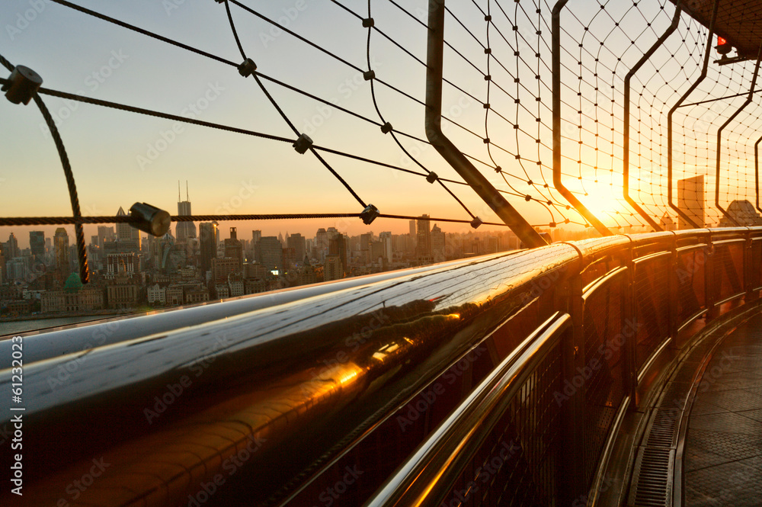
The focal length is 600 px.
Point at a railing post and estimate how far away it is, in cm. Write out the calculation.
Position in the image: (633, 339)
Endpoints: (629, 237), (630, 409)
Size in the image = √((630 - 629)² + (409 - 237)²) = 172 px
Actual size ≈ 110.0 cm
Distance = focal length × actual size / size in the image = 600 × 110.0 / 172 = 383.7 cm
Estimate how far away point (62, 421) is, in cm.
86.9
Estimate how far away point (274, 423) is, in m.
0.968
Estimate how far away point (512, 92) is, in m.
4.650
